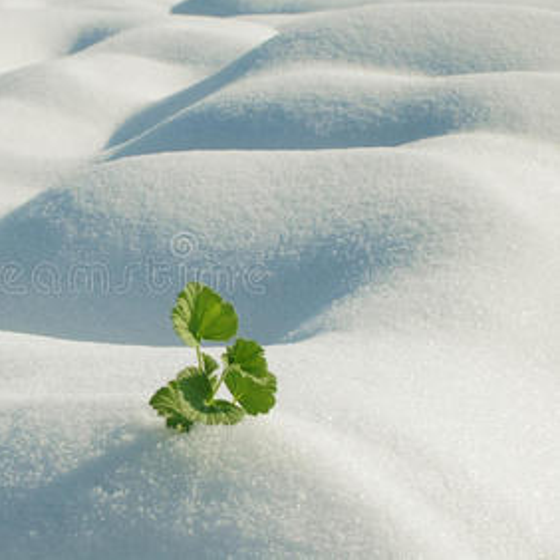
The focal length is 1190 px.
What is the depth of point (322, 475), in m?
0.83
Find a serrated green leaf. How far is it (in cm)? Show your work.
Location: (193, 402)
Opposite edges: (155, 394), (243, 414)
Span in the image = √((243 − 155)² + (414 − 394)²) = 90 px
Actual span ≈ 6.2 cm
Depth = focal length × actual span / span in the image = 1190 × 6.2 / 90 = 82.0 cm
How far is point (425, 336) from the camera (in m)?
1.08
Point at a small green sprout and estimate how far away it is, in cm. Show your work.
Location: (203, 376)
Opposite edges: (203, 284), (219, 423)
Span in the image = √((219 − 203)² + (423 − 284)²) = 140 px
Actual span ≈ 9.7 cm
Depth = focal length × actual span / span in the image = 1190 × 9.7 / 140 = 82.5 cm
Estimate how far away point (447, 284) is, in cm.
115.6
